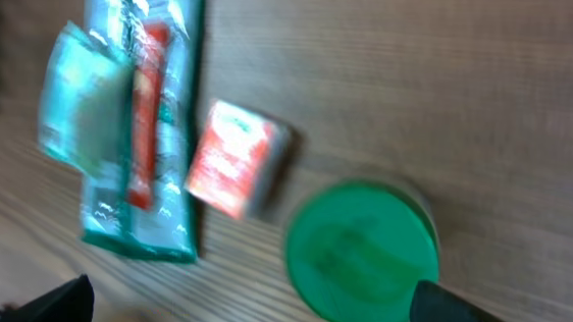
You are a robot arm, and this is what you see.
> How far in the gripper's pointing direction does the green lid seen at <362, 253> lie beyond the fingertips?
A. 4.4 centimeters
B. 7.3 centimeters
A
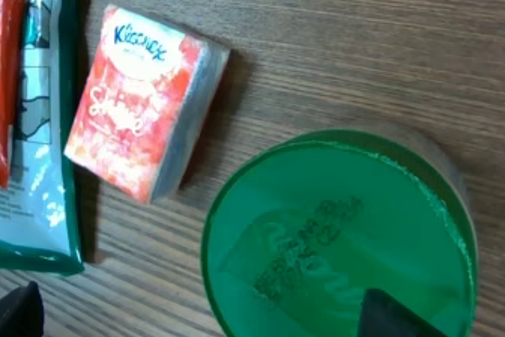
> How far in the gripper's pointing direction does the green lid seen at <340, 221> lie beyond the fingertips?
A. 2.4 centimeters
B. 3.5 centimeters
A
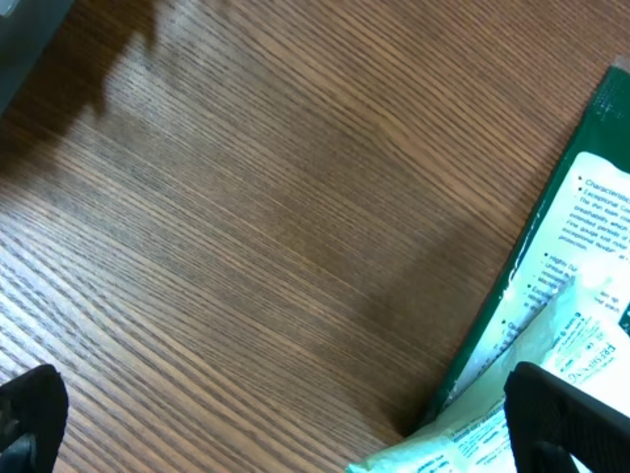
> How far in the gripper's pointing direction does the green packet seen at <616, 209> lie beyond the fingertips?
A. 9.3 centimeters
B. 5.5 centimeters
A
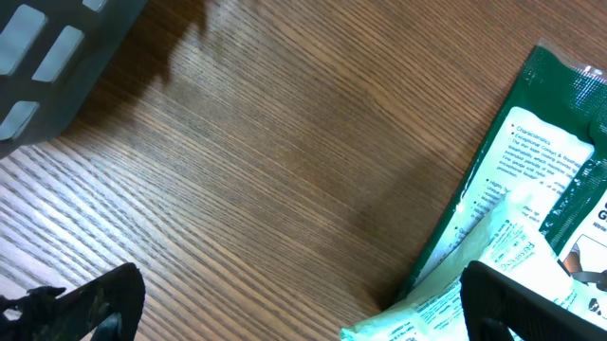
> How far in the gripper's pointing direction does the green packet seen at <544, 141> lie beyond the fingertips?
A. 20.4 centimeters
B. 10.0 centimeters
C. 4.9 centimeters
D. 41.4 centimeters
B
